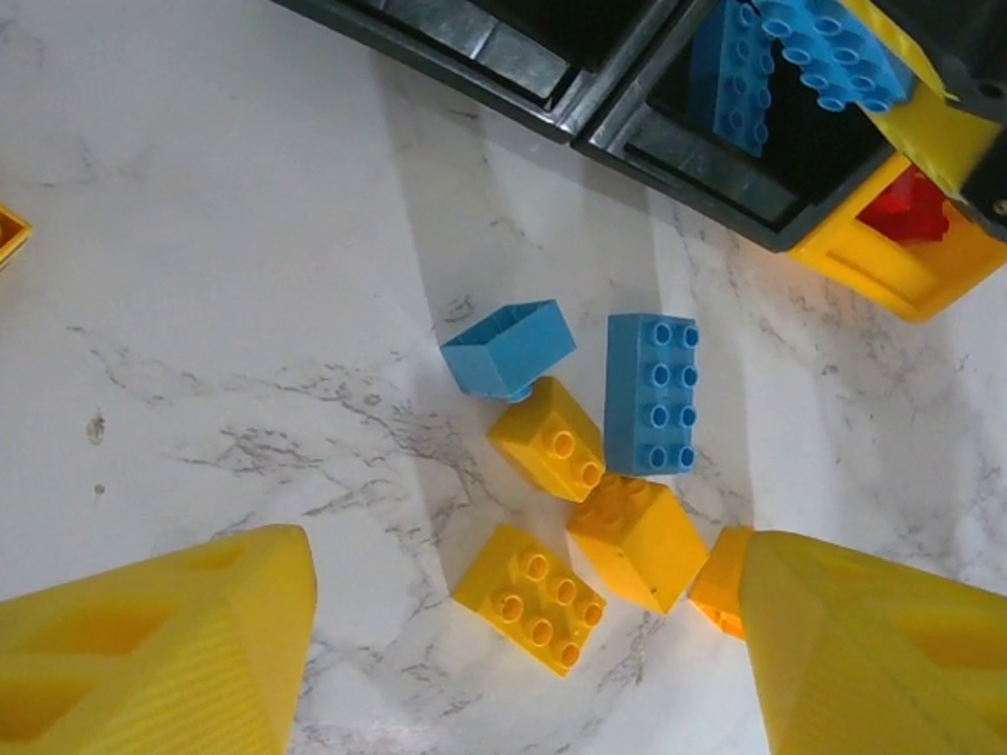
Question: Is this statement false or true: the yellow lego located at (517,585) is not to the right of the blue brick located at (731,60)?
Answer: True

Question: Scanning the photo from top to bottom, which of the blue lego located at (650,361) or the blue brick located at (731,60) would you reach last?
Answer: The blue lego

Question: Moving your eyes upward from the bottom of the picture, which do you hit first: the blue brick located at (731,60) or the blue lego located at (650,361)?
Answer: The blue lego

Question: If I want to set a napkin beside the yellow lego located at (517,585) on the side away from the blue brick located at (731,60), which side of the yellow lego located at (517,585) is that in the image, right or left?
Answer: Left

